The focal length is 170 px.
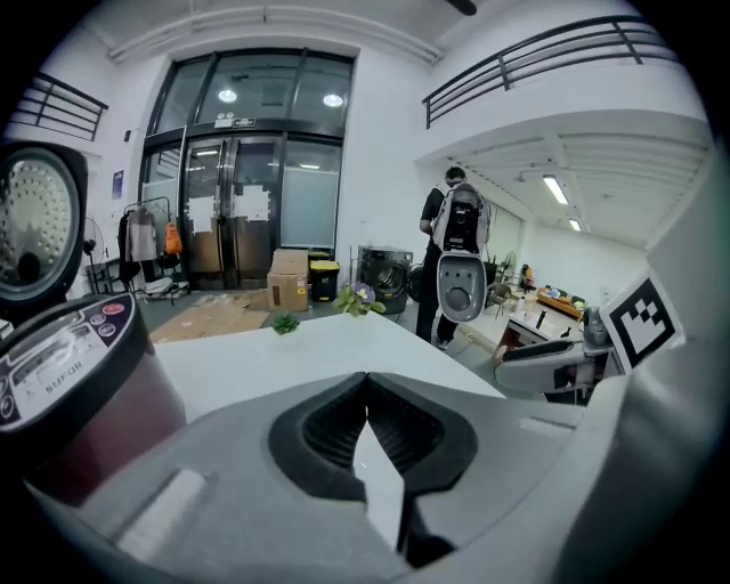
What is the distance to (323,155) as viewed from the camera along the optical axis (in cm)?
228.3

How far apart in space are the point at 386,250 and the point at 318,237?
1309 millimetres

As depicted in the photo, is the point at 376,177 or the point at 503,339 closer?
the point at 503,339

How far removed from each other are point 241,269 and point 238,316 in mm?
1059

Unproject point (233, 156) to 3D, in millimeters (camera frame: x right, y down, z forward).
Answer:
(-1910, -1964, 1797)

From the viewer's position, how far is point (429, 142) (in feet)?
6.611

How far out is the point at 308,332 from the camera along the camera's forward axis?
0.461 metres

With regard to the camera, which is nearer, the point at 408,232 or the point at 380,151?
the point at 380,151

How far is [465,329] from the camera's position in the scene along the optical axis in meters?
2.173

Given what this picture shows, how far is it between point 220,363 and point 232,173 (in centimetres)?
293.2

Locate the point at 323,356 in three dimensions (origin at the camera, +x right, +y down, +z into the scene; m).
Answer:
(-0.092, 0.156, 0.382)

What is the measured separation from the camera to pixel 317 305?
232.3 centimetres

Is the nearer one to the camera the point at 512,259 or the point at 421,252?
the point at 421,252

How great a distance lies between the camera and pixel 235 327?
5.049 ft

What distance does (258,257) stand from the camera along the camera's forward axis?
246.5 cm

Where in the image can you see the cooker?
[69, 376]

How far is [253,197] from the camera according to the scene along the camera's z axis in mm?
2140

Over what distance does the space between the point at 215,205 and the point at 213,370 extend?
114.24 inches
